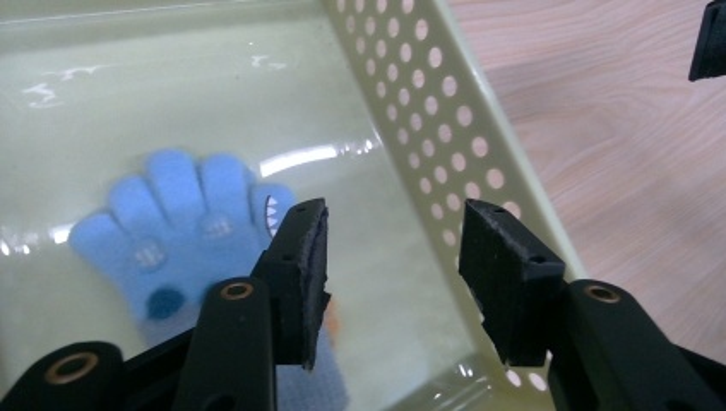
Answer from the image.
Is the distance from the camera to the spot at (451,173) smaller than the distance from the camera to the spot at (603,199)? (yes/no) Yes.
Is the distance from the camera to the spot at (149,268) smaller than the distance from the camera to the spot at (17,125)? (yes/no) Yes.
Is the distance from the camera to the spot at (357,146) smaller than the distance from the camera to the spot at (696,218)? (yes/no) Yes.
Please estimate how far the spot at (149,268) lies from the spot at (603,199). Just about 28.6 centimeters.
What distance separates the spot at (17,125) from the spot at (95,120)? roughly 3.0 centimeters
distance from the spot at (696,218) to the spot at (357,146)? Close to 27.9 centimeters.
Can you tell how far the spot at (95,120) is from the camera? Its depth is about 18.1 centimeters.
